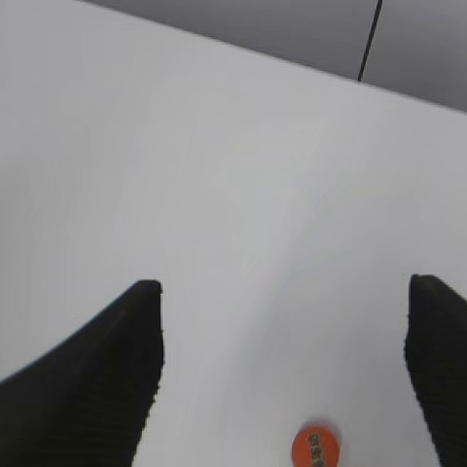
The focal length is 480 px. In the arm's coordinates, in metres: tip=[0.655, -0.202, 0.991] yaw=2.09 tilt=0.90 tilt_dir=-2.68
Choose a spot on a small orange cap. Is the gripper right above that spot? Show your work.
Small orange cap: at (314, 447)
Where the gripper would land: (257, 405)
Gap right in the image ≈ 0.036 m
Gap up in the image ≈ -0.025 m
Image right, in the arm's axes = (cos(yaw), sin(yaw)) = (cos(2.09), sin(2.09)) = (-0.496, 0.868)
Image up, in the arm's axes = (-sin(yaw), cos(yaw)) = (-0.868, -0.496)
Move = gap right × image right + gap up × image up = 0.036 × (-0.496, 0.868) + (-0.025) × (-0.868, -0.496) = (0.004, 0.044) m
Goal = tip + move = (0.655, -0.202) + (0.004, 0.044) = (0.659, -0.158) m
Distance to move = √(0.004² + 0.044²) = 0.044 m
Lined up (within 0.02 m)? 0.044 ≥ 0.02, so no
